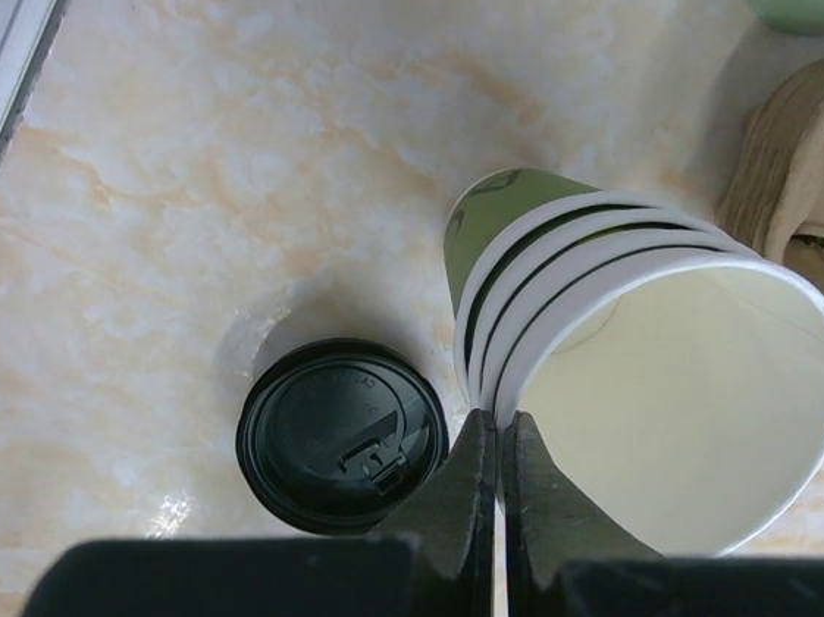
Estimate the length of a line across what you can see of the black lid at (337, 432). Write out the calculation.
True size ≈ 9.2 cm
Edge pixels: (261, 502), (410, 367)
Apparent size = √((410 − 261)² + (502 − 367)²) = 201 px
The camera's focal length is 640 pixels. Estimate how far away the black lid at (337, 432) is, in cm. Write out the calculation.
Depth = focal length × true size ÷ apparent size = 640 × 9.2 ÷ 201 = 29.3 cm
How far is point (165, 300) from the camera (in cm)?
27.6
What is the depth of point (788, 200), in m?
0.23
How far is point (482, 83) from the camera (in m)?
0.27
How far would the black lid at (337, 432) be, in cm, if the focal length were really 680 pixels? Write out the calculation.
Depth = focal length × true size ÷ apparent size = 680 × 9.2 ÷ 201 = 31.1 cm
